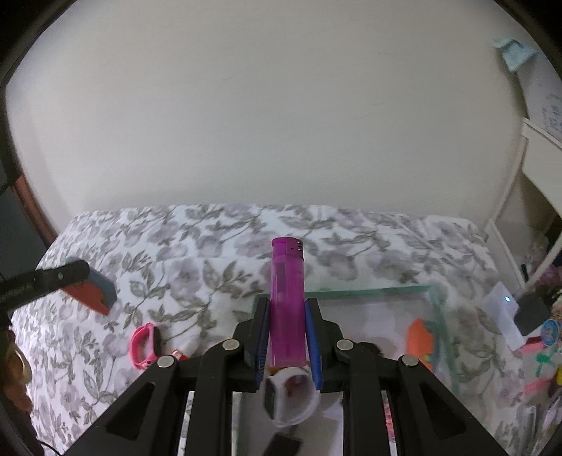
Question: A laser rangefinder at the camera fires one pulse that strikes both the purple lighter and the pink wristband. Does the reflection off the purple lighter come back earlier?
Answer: yes

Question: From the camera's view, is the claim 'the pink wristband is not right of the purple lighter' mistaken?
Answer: no

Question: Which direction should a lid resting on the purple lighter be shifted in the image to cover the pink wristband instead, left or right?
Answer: left

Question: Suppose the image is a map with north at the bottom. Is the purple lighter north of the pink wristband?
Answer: no

